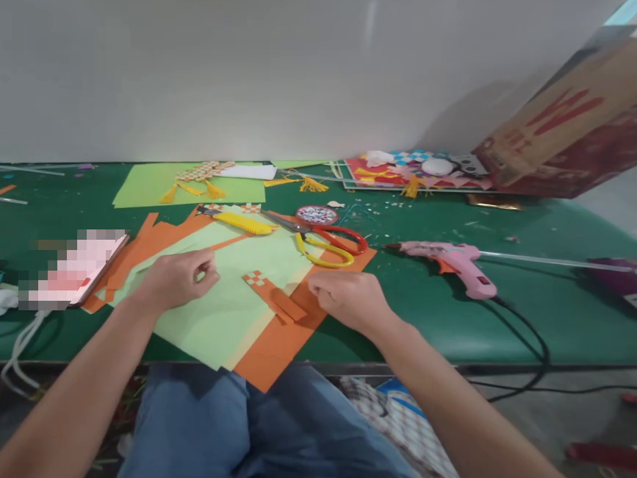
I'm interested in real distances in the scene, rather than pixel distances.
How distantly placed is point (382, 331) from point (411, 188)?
412 mm

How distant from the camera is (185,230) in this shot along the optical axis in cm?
36.5

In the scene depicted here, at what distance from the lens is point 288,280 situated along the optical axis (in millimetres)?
329

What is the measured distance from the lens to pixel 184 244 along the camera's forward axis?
1.124ft

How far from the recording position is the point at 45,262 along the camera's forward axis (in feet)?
0.820

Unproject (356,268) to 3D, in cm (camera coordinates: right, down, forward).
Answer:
(5.1, 5.6, 37.2)

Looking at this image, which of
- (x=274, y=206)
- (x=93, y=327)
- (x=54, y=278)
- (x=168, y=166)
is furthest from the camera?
(x=168, y=166)

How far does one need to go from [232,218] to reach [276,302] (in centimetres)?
21.3

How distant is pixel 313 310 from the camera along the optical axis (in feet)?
0.981

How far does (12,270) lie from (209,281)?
319 mm

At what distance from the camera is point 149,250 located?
1.046 feet

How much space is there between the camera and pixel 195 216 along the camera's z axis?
395 mm

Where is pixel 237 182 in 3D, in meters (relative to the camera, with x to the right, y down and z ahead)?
(-0.175, -0.167, 0.503)

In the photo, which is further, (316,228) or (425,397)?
(316,228)

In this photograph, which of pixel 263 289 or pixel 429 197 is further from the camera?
pixel 429 197

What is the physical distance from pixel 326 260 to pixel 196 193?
0.318m

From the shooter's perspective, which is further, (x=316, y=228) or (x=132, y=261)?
(x=316, y=228)

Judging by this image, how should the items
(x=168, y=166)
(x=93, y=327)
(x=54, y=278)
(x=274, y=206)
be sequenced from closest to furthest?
(x=93, y=327) → (x=54, y=278) → (x=274, y=206) → (x=168, y=166)

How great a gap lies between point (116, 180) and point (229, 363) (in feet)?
1.780

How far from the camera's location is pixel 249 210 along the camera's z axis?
0.437 m

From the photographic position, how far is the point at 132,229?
344 millimetres

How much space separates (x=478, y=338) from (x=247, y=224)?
358 mm

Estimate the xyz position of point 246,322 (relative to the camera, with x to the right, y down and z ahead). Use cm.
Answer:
(-8.4, 13.3, 26.8)
